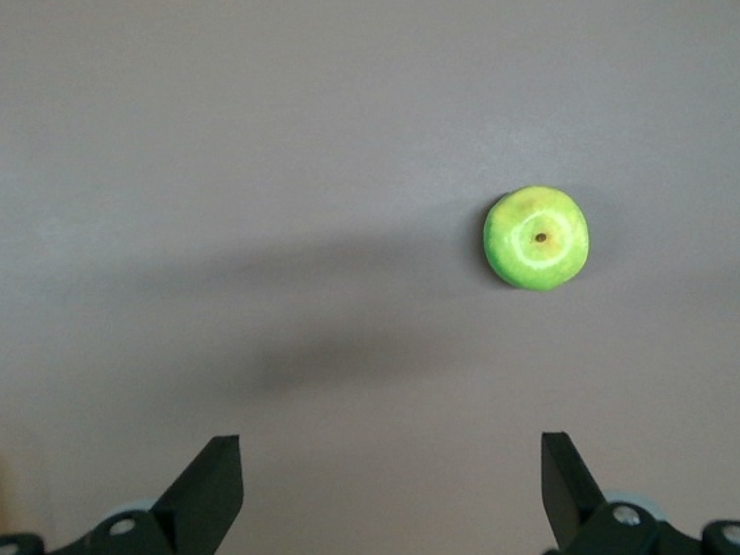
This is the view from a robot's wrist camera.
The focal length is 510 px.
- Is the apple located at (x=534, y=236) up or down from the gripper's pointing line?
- up
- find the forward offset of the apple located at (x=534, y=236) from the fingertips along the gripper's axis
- 22.0 centimeters
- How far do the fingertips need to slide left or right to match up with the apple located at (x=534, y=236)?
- 9.4 centimeters right
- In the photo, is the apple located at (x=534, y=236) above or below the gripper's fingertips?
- above
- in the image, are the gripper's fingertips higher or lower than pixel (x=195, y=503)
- higher
